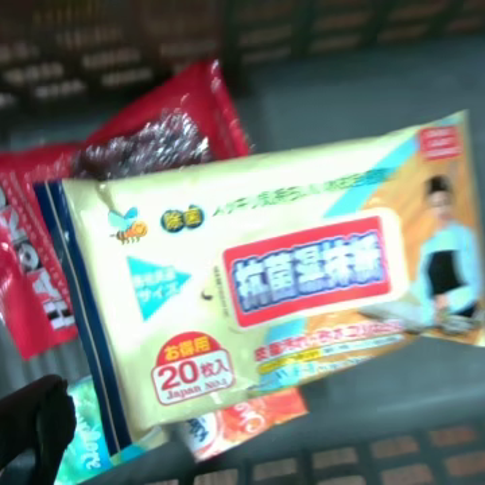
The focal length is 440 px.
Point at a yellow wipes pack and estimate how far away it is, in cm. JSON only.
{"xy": [278, 282], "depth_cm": 22.3}
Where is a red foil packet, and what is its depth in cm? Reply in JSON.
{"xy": [10, 256], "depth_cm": 23.7}
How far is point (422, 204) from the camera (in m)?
0.229
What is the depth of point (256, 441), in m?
0.278
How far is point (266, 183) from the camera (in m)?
0.212
